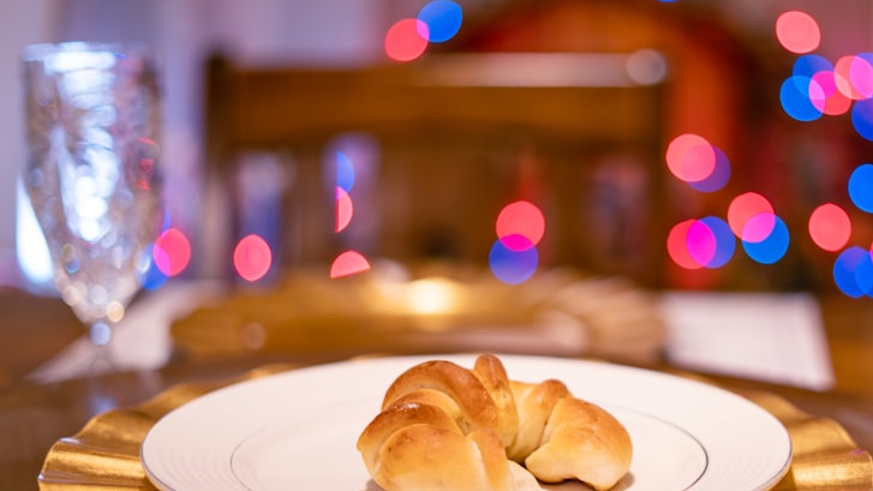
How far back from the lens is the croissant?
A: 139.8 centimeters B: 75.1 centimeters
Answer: B: 75.1 centimeters
